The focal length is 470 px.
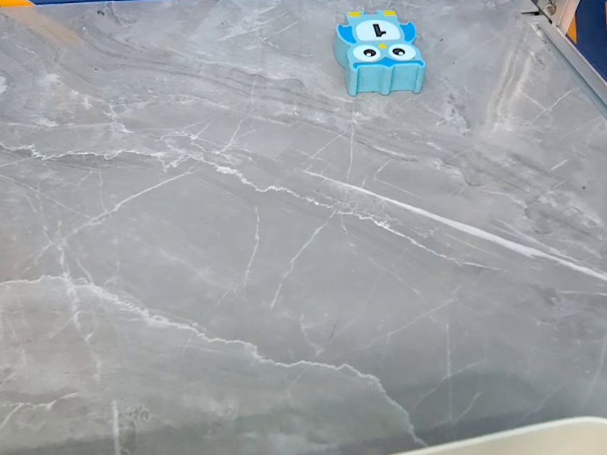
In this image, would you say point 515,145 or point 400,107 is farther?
point 400,107

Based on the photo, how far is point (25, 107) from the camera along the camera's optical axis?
0.298 m

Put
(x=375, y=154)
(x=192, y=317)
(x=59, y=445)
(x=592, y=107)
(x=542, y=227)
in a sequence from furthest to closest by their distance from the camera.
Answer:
1. (x=592, y=107)
2. (x=375, y=154)
3. (x=542, y=227)
4. (x=192, y=317)
5. (x=59, y=445)

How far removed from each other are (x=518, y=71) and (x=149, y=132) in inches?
9.67

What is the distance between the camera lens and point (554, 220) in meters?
0.239

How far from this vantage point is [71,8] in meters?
0.375

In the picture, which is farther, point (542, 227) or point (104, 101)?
point (104, 101)

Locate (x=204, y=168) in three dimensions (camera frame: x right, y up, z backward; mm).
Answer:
(-54, 31, -264)

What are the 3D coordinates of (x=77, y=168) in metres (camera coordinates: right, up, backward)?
(-0.123, 0.031, -0.265)

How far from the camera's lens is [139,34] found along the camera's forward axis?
0.350 m

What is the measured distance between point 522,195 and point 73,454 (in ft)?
0.763

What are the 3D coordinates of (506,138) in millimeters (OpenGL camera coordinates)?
(121, 50, -277)

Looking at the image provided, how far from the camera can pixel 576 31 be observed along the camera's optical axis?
41.8cm

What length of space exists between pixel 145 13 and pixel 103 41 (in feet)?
0.145

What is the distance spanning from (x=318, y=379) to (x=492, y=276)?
0.309 ft

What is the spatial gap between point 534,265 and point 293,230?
117 mm

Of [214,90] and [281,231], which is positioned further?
[214,90]

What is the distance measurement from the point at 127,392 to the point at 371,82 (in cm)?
21.5

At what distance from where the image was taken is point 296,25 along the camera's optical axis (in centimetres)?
35.6

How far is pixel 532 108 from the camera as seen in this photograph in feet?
0.965

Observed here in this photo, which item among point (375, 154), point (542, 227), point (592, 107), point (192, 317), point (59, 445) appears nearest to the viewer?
point (59, 445)

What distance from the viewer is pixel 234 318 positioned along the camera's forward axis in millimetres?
208

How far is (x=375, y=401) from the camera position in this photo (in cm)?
18.5
